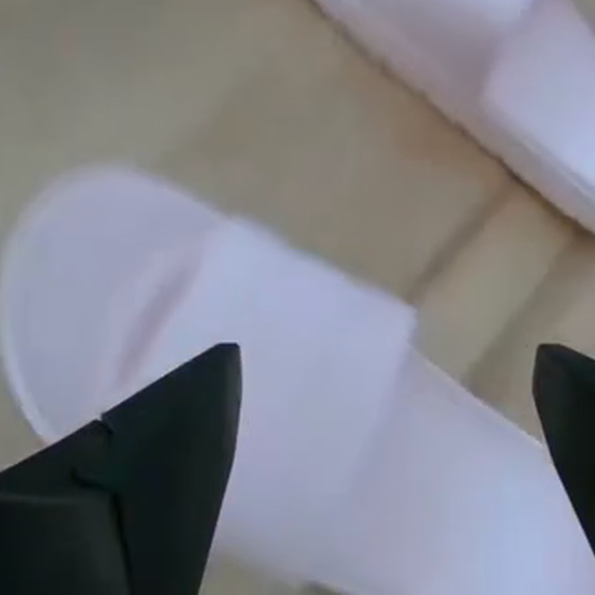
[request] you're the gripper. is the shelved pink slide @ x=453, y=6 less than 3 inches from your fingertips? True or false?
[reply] False.
